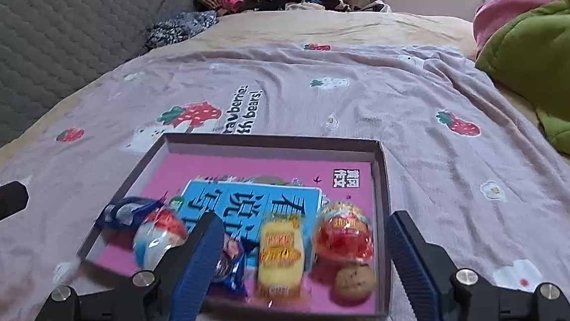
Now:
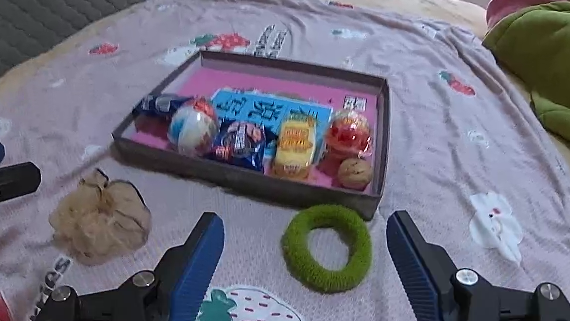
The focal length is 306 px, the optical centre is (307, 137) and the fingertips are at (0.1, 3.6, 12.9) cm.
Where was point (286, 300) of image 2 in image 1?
out of view
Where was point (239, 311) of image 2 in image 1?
out of view
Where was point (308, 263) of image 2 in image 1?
out of view
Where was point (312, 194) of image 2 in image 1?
[307, 320]
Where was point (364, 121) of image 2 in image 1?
[359, 216]
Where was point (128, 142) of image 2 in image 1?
[94, 265]
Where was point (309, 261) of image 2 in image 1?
out of view
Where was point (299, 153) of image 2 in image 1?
[285, 269]
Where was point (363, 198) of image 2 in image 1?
[368, 317]
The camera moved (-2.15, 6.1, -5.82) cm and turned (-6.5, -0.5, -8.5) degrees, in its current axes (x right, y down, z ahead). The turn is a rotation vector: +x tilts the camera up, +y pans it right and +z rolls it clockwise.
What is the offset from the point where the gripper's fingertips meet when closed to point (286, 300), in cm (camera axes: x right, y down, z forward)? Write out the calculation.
Match in image 1: out of view, so can't triangulate
Depth by eye ≈ 20.2 cm
Right of the camera ≈ -1.5 cm
Down from the camera ≈ 12.1 cm
Offset = (right, down, depth) − fingertips = (-1.5, 12.1, 20.2) − (0.1, 3.6, 12.9) = (-1.6, 8.5, 7.3) cm
Is that point where the fingertips would close? no
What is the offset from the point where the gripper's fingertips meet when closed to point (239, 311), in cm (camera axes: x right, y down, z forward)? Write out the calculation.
Match in image 1: out of view, so can't triangulate
Depth by eye ≈ 18.8 cm
Right of the camera ≈ -4.8 cm
Down from the camera ≈ 12.4 cm
Offset = (right, down, depth) − fingertips = (-4.8, 12.4, 18.8) − (0.1, 3.6, 12.9) = (-4.9, 8.8, 5.9) cm
Is that point where the fingertips would close? no
